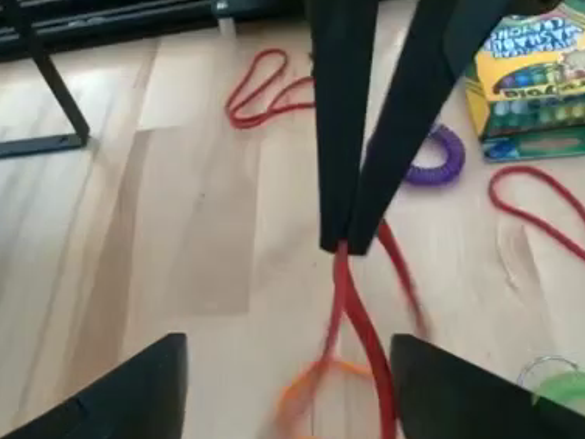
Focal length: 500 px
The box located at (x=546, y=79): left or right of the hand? right
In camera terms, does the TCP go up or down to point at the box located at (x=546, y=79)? up
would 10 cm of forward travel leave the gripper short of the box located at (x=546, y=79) yes
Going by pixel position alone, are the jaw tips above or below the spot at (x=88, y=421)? above
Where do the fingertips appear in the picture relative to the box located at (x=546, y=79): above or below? below
